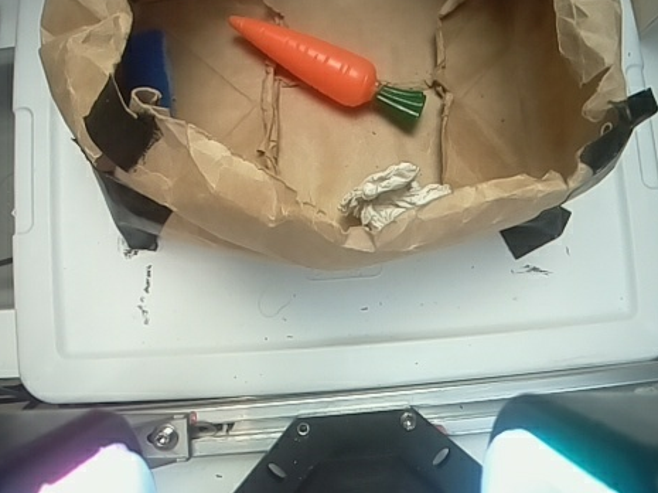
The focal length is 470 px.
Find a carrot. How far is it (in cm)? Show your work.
Position in the image: (338, 72)
Endpoints: (229, 19), (419, 114)
Apparent size = sqrt((419 - 229)^2 + (114 - 19)^2) = 212 px
Physical size ≈ 13.3 cm
Distance = focal length * physical size / apparent size = 470 * 13.3 / 212 = 29.5 cm
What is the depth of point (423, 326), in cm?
28.2
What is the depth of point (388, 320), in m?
0.28
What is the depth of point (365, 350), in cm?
28.2
